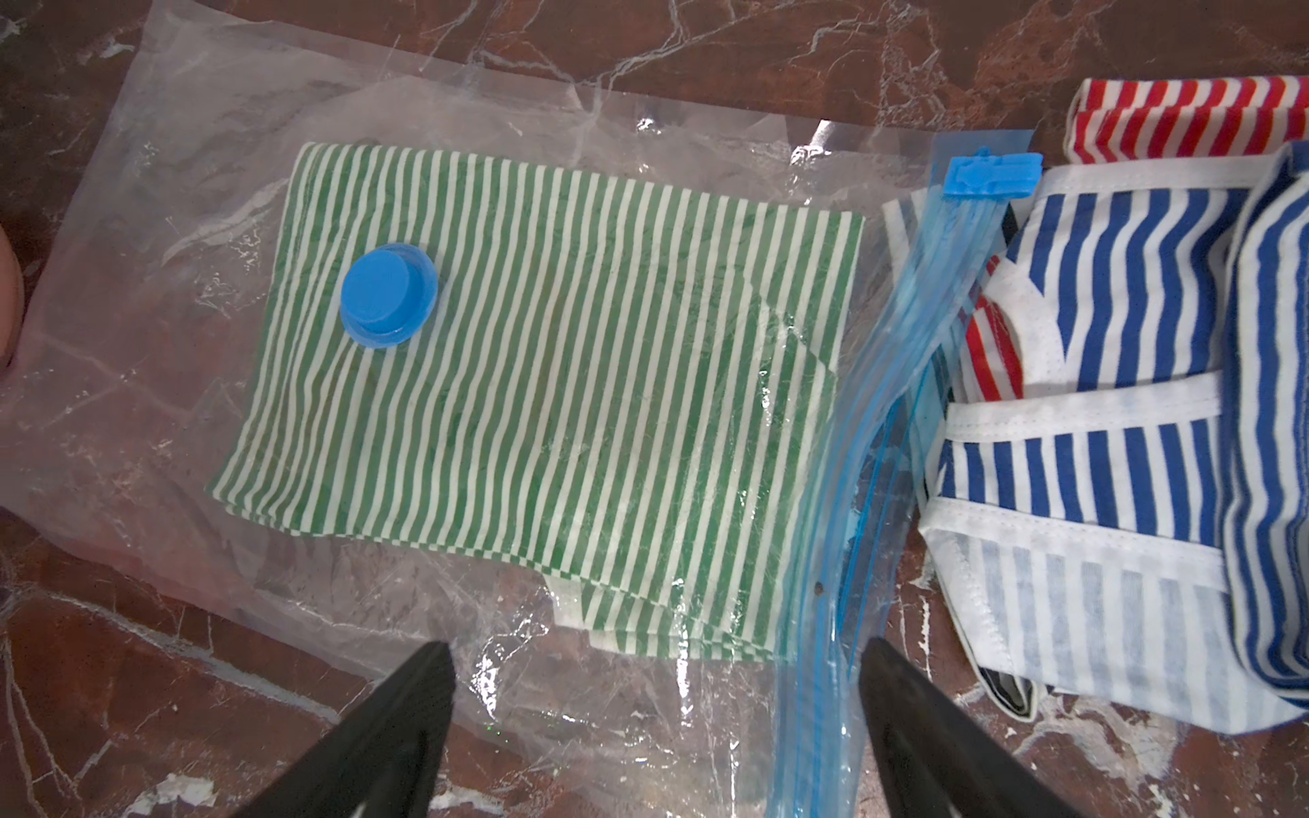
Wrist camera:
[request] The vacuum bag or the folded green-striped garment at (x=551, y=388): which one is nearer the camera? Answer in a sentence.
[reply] Comparing the vacuum bag with the folded green-striped garment at (x=551, y=388), the nearer to the camera is the folded green-striped garment.
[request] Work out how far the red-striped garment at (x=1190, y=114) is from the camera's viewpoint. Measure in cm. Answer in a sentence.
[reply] From the viewpoint of this photo, the red-striped garment at (x=1190, y=114) is 17.6 cm away.
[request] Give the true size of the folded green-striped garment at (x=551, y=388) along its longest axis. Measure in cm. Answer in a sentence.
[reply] Measured along its longest side, the folded green-striped garment at (x=551, y=388) is about 29.3 cm.
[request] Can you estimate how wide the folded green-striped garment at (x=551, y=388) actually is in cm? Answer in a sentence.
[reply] For the folded green-striped garment at (x=551, y=388), the width is 18.9 cm.
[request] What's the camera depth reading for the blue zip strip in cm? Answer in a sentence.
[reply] The z-distance from the camera to the blue zip strip is 19.9 cm.
